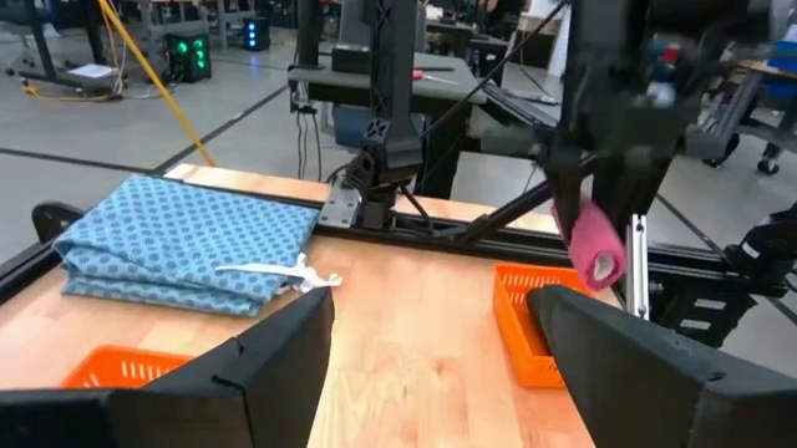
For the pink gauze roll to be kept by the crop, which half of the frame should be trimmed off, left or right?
left

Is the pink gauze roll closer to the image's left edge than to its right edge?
no

